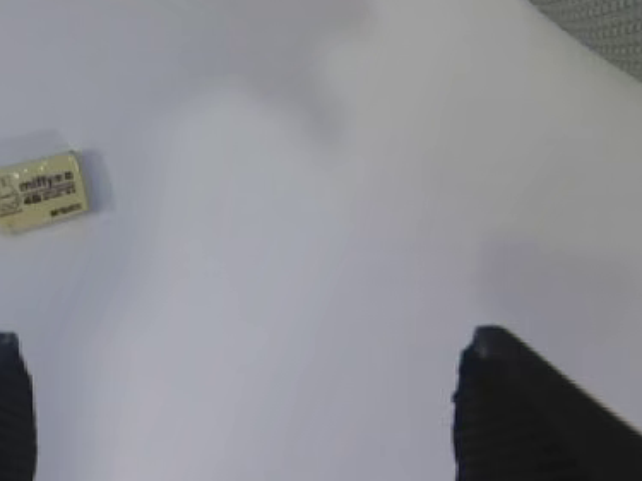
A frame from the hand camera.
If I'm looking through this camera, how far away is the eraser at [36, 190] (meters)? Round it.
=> around 0.28 m
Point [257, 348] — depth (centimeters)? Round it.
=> around 31 cm
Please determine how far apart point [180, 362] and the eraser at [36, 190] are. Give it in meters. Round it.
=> around 0.08 m
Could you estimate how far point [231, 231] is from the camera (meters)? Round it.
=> around 0.31 m
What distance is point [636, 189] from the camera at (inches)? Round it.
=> around 13 in
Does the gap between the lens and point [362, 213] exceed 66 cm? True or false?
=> false
